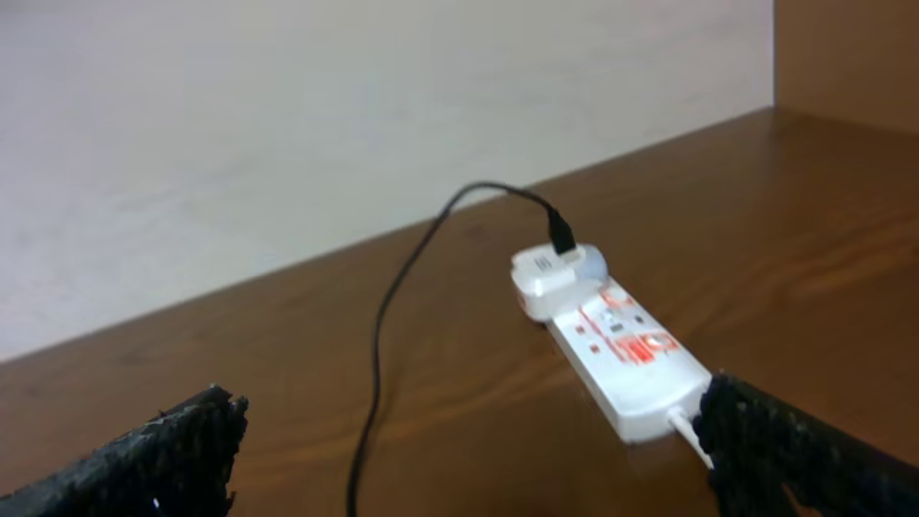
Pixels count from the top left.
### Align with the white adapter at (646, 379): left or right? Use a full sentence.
Relative to the end effector, the white adapter at (646, 379) falls on the right.

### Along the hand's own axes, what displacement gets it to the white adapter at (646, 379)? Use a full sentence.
The TCP reaches the white adapter at (646, 379) after a tool-frame translation of 11.4 cm to the right, 11.2 cm down and 15.2 cm forward.

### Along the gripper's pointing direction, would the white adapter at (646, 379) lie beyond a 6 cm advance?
yes

